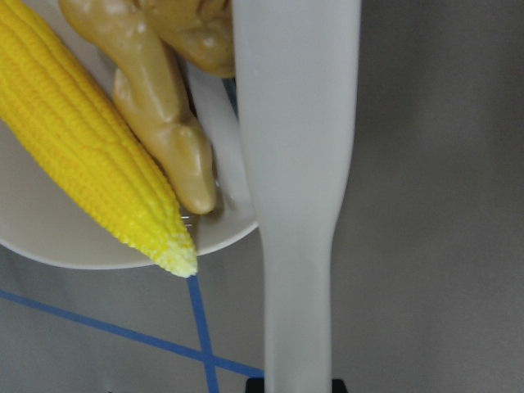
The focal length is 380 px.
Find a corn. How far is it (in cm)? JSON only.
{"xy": [55, 108], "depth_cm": 17.7}
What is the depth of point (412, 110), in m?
0.16
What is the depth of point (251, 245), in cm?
23.1
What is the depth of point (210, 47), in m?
0.15
